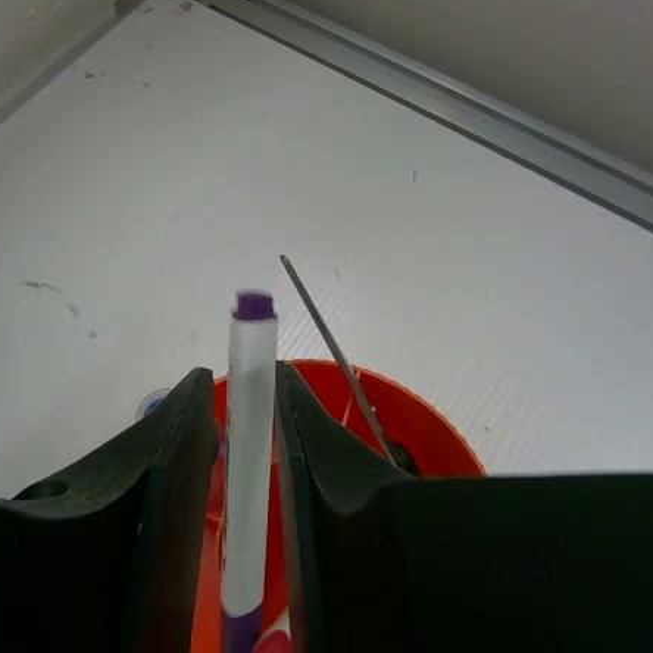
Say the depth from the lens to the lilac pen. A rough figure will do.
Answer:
15 cm
